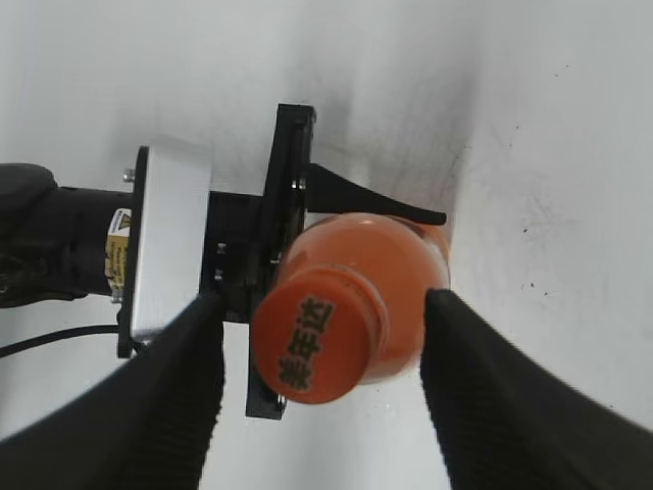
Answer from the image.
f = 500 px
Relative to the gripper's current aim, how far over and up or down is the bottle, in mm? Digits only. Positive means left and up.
[-3, 6]
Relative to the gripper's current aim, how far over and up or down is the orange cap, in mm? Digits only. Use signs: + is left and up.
[1, 5]
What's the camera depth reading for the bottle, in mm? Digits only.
115
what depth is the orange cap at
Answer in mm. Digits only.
115
